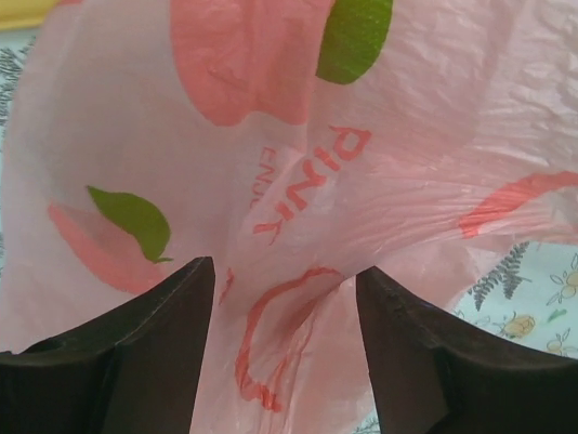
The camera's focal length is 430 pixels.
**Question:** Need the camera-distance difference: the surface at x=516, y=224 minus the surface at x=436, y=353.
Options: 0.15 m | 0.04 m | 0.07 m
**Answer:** 0.07 m

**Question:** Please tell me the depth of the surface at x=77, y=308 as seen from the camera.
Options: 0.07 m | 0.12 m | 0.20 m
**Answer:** 0.20 m

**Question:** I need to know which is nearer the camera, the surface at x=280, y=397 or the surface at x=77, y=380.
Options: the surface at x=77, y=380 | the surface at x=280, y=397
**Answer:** the surface at x=77, y=380

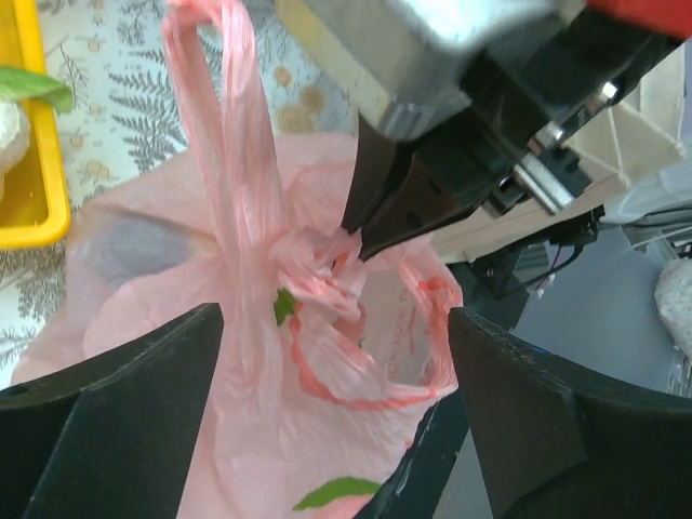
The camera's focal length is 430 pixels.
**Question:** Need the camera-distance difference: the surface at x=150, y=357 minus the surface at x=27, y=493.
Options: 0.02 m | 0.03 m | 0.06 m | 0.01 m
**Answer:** 0.03 m

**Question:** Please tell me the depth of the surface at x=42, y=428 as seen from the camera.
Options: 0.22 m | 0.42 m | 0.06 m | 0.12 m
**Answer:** 0.06 m

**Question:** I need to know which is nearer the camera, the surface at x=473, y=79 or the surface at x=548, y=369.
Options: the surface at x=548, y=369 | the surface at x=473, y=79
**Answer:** the surface at x=473, y=79

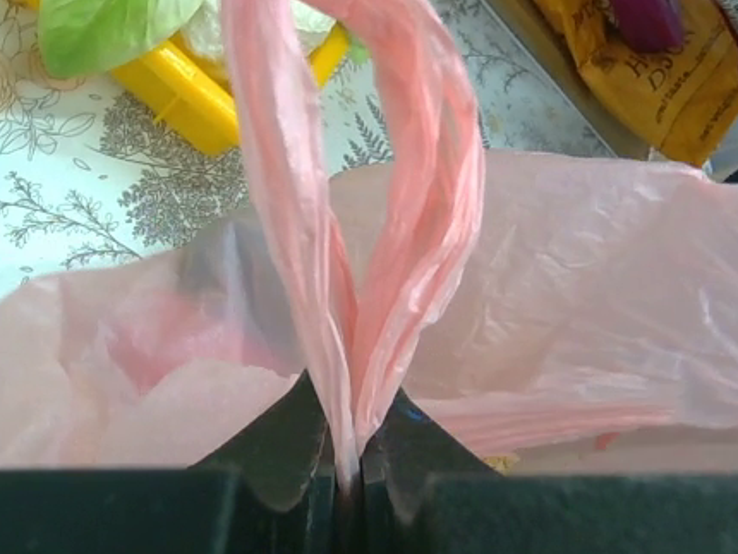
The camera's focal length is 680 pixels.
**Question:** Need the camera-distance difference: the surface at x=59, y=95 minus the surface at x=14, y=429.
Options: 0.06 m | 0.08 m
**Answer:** 0.08 m

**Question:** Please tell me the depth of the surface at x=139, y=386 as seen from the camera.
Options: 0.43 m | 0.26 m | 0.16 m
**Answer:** 0.26 m

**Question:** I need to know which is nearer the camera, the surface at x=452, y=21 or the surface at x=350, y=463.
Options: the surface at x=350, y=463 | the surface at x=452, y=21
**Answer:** the surface at x=350, y=463

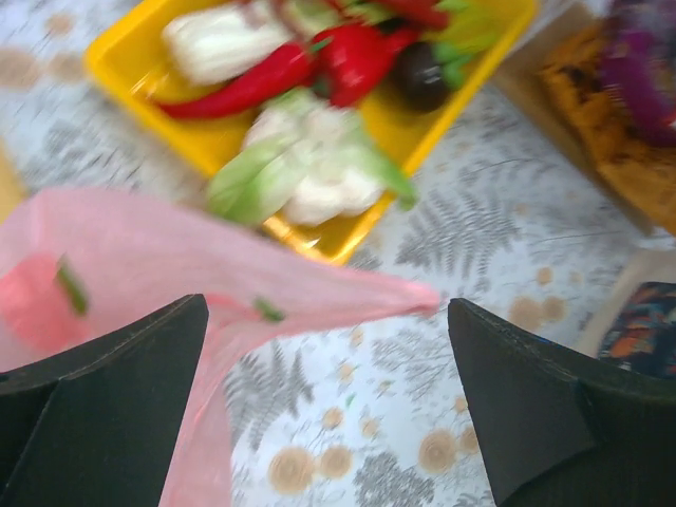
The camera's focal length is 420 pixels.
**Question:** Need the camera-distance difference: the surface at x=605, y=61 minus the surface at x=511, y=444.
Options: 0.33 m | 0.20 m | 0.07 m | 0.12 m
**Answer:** 0.33 m

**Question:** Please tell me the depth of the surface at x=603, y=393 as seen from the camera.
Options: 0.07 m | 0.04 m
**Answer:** 0.07 m

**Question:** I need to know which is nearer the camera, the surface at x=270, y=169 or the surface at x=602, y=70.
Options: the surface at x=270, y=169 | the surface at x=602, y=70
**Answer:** the surface at x=270, y=169

